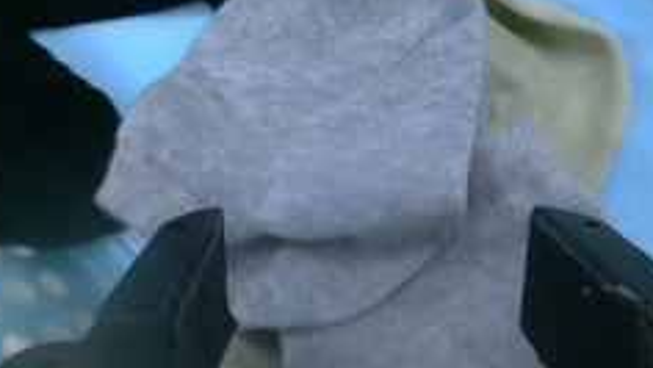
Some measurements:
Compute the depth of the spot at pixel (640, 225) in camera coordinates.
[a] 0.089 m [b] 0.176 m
[b] 0.176 m

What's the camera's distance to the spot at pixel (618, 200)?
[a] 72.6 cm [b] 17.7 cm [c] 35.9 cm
[b] 17.7 cm

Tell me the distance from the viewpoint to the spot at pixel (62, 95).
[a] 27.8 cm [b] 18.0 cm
[b] 18.0 cm

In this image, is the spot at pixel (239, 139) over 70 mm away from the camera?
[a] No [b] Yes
[b] Yes

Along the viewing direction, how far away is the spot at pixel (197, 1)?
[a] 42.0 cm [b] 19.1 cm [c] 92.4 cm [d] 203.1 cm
[b] 19.1 cm

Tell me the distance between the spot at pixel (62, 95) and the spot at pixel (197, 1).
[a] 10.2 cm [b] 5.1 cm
[b] 5.1 cm

